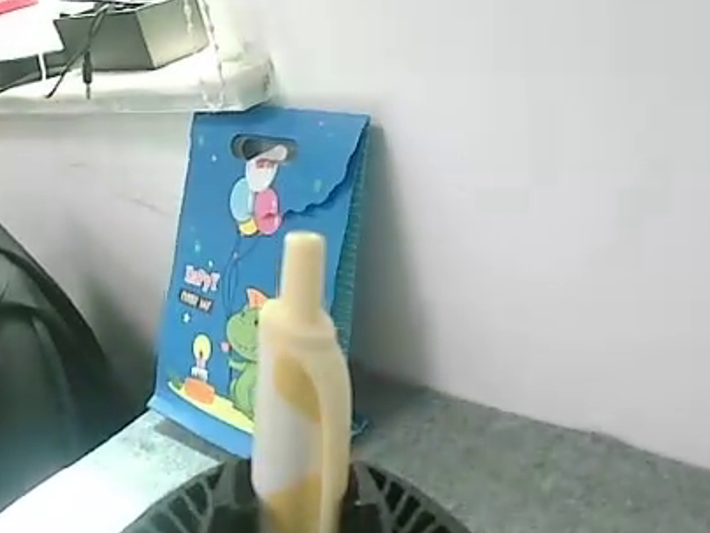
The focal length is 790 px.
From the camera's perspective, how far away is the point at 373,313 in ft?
2.137

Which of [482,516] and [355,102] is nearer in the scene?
[482,516]

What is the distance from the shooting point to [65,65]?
0.809 m

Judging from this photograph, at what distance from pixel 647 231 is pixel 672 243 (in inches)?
0.60

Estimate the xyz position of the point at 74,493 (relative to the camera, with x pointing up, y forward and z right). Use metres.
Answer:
(-0.181, 0.622, -0.224)

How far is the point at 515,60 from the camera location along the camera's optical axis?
47.1 centimetres

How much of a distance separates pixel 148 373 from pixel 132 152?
321 mm

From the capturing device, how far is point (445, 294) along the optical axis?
0.587 metres

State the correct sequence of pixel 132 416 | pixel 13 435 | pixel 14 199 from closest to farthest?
pixel 13 435
pixel 132 416
pixel 14 199

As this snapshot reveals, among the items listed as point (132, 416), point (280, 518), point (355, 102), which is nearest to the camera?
point (280, 518)

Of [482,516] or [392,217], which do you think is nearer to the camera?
[482,516]

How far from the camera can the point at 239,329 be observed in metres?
0.625

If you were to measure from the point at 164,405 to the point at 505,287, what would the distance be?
0.321m

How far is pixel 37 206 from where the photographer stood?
3.272 ft

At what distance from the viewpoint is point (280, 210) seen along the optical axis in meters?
0.602

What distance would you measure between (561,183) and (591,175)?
20mm

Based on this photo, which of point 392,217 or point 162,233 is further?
point 162,233

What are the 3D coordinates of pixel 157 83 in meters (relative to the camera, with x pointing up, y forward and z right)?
(0.152, 0.678, -0.165)

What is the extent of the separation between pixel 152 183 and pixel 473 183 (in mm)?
392

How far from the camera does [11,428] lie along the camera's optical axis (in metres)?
0.784

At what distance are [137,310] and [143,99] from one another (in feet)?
1.051

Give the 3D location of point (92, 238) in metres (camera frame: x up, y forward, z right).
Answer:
(0.033, 0.938, -0.309)

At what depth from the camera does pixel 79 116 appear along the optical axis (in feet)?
2.725
